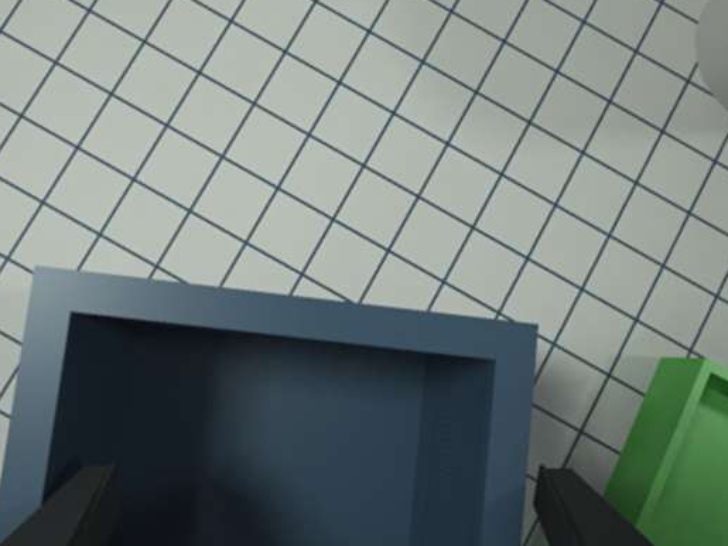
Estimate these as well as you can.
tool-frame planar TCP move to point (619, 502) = right by 2.8 in; down by 1.4 in
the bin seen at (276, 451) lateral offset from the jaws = left by 0.5 in
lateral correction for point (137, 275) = left
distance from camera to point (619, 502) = 6.3 in
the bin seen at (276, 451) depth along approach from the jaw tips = 1.6 in
